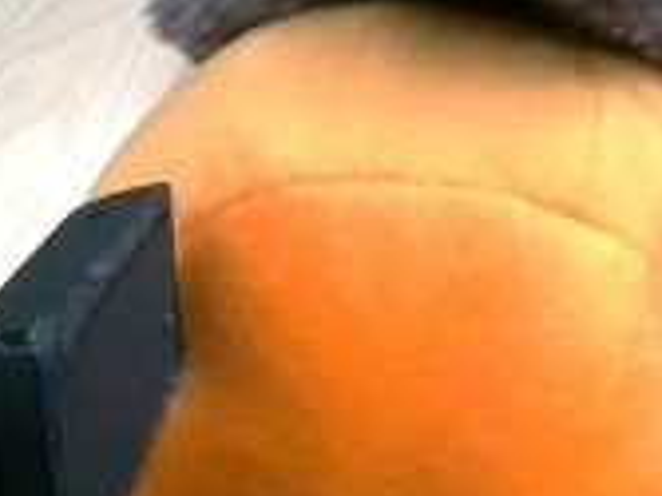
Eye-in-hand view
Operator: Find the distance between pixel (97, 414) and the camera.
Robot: 3.0 inches
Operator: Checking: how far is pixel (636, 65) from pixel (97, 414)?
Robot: 3.6 inches
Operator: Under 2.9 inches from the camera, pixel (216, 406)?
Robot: No
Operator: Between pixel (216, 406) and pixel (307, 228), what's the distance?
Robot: 0.9 inches
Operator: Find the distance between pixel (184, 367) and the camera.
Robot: 3.9 inches
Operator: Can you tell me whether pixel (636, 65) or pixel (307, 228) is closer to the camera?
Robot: Pixel (307, 228)
